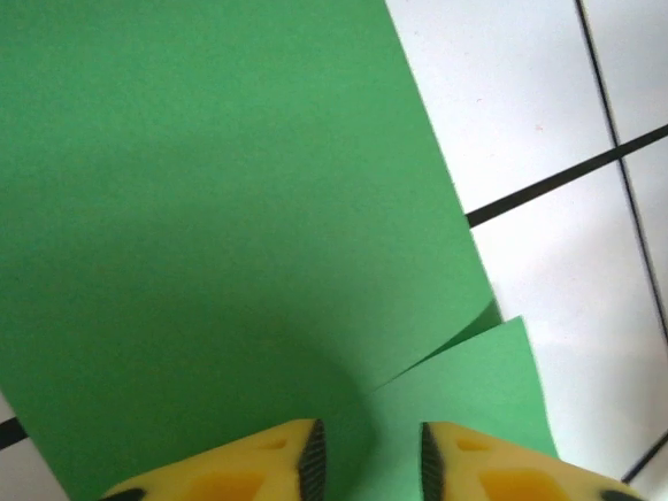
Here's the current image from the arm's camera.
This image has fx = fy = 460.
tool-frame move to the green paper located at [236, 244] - Left: 0.027 m, up: 0.038 m and forward: 0.014 m.
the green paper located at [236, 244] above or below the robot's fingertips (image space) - Above.
